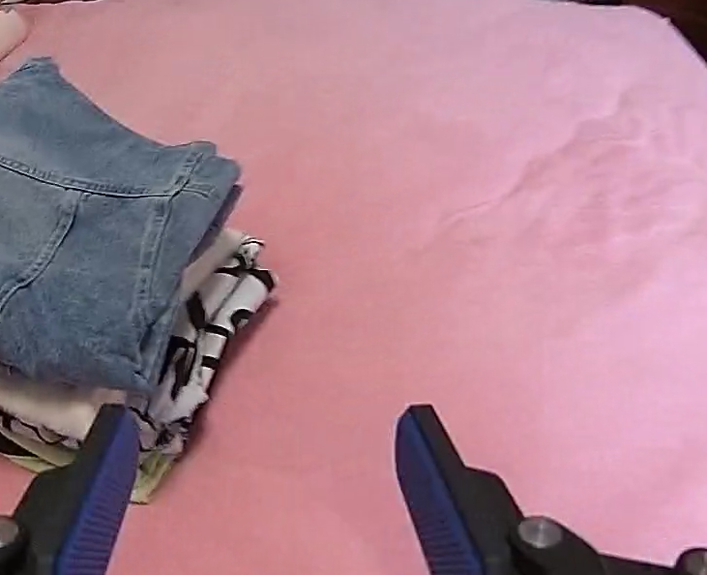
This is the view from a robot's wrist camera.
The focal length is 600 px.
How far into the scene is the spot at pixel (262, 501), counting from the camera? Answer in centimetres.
roughly 42.9 centimetres

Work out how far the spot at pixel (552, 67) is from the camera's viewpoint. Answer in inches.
roughly 37.5 inches

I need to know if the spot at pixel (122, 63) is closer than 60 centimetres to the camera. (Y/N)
N

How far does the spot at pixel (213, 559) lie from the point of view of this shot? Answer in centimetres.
roughly 39.2 centimetres

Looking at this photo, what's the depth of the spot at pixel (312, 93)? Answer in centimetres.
roughly 88.6 centimetres

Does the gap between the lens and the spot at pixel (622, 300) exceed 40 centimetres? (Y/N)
Y

